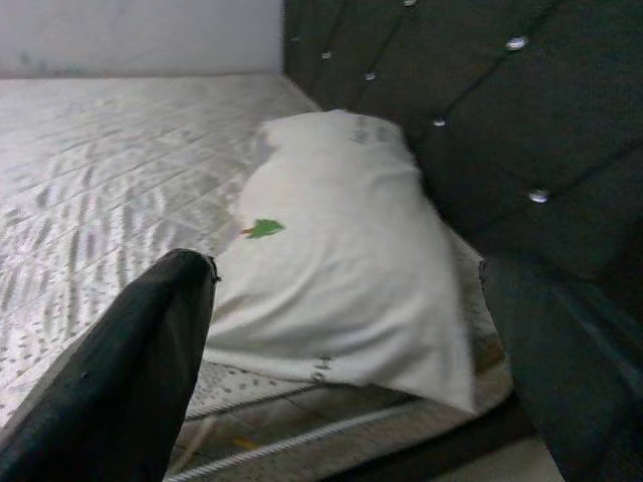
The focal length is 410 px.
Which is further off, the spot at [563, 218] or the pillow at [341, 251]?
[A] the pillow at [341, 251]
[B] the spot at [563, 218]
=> B
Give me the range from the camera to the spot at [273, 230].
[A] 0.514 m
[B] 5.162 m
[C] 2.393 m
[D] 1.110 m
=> A
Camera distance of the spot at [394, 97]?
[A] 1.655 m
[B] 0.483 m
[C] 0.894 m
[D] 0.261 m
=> C
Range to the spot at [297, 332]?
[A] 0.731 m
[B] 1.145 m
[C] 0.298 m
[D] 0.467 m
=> D
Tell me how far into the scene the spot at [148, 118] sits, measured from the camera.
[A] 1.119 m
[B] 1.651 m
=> A
